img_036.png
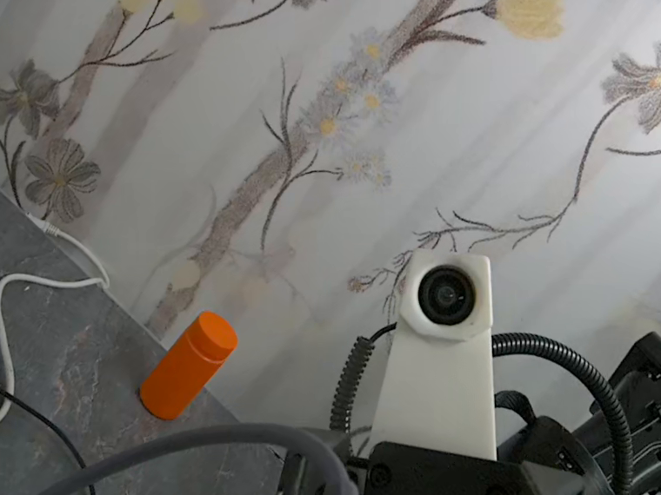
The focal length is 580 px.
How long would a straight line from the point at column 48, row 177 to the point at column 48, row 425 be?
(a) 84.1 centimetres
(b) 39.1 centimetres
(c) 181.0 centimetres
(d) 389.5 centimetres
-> b
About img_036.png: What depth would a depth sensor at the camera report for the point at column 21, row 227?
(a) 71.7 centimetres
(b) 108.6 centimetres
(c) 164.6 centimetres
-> a
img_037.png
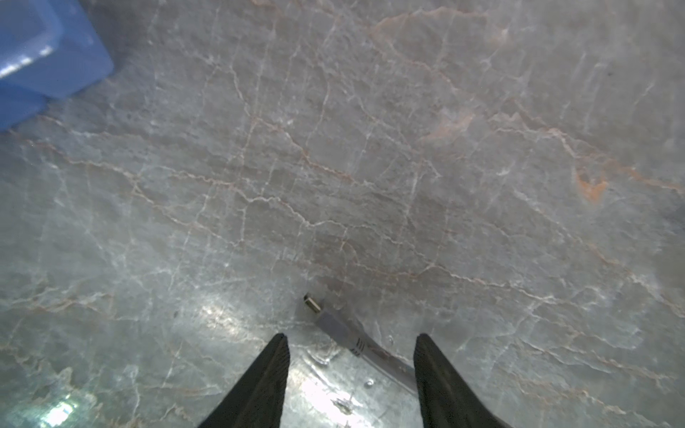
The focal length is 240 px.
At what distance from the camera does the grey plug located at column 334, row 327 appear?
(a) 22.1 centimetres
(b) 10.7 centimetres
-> b
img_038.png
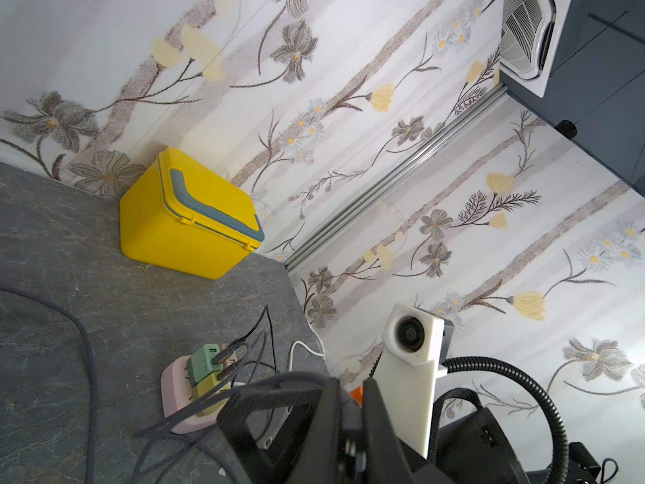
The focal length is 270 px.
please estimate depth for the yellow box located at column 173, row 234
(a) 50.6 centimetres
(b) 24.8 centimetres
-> a
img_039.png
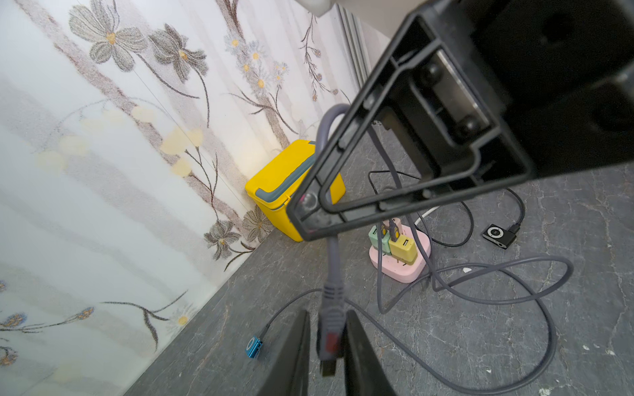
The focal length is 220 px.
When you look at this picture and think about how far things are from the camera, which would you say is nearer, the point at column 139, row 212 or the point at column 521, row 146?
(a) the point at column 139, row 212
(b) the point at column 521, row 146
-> b
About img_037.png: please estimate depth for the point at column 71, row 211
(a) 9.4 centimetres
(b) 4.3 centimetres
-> a
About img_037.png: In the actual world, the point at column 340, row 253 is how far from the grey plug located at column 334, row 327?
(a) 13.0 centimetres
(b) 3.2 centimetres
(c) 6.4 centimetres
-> b
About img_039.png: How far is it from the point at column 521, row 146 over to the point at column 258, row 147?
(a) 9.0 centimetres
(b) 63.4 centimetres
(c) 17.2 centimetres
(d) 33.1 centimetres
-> b
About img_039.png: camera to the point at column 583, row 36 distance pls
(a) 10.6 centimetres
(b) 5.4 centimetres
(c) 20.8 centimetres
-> b
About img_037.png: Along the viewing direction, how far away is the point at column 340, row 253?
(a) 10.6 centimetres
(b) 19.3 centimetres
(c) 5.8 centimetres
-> a
